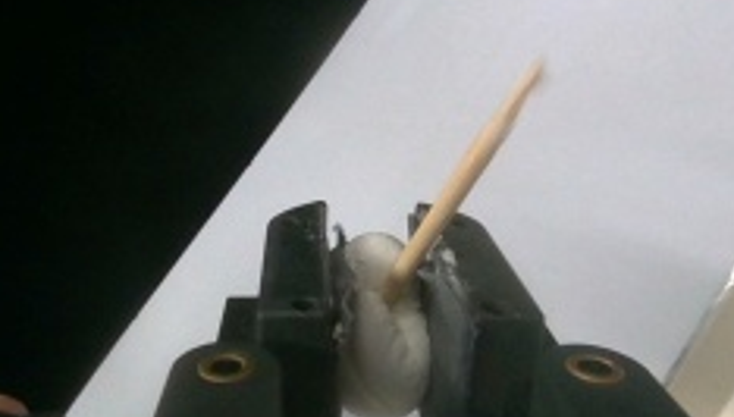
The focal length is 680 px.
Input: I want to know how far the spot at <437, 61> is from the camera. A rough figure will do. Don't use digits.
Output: Fifteen inches.
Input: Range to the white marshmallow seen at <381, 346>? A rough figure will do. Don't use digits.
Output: Four inches.
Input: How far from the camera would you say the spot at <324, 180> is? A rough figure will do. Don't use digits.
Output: Fifteen inches.
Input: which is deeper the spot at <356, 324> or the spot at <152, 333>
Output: The spot at <152, 333>.
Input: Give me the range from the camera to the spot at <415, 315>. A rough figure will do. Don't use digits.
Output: Four inches.
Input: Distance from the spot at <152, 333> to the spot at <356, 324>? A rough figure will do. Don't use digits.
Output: Fourteen inches.
